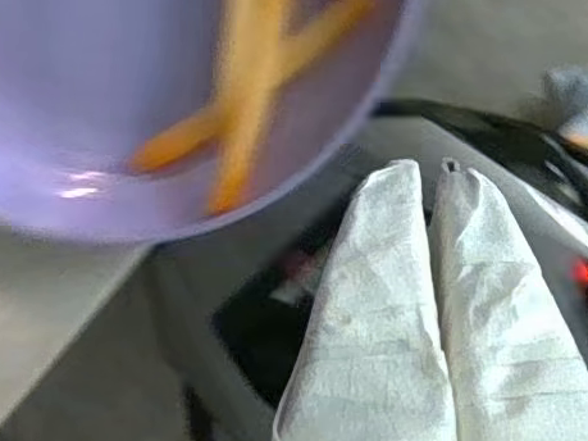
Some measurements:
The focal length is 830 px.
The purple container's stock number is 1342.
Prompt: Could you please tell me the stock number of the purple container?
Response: 1342

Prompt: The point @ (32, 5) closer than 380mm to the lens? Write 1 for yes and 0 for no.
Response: 1

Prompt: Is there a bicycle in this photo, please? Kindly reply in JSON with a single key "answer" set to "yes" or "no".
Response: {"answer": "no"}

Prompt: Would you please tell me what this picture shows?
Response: A gripper with two pale, cloth-like fingers is near a purple bowl-like container holding long orange-yellow pieces, with a blurry grey and black background.

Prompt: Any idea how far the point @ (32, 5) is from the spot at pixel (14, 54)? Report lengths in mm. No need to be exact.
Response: Looks like 17mm.

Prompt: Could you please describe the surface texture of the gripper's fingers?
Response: Wrinkled and creased

